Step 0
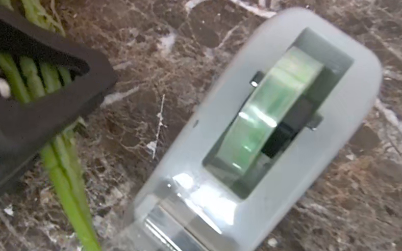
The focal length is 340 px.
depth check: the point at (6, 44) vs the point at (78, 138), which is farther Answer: the point at (78, 138)
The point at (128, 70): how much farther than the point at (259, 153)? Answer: 5 centimeters
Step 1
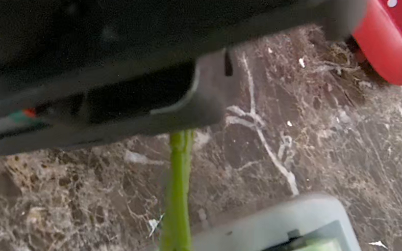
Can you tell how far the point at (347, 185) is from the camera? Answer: 26 centimeters
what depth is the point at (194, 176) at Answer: 20 centimeters
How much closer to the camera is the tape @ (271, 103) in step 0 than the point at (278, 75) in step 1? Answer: 14 centimeters
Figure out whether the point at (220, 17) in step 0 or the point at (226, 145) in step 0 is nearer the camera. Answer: the point at (226, 145) in step 0
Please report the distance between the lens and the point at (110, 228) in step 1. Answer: 16 centimeters
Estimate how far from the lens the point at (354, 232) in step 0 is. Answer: 17 centimeters
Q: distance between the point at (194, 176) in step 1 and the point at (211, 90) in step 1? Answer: 13 centimeters
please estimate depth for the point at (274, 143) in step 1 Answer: 24 centimeters
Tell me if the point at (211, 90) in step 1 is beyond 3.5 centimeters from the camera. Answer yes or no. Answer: yes
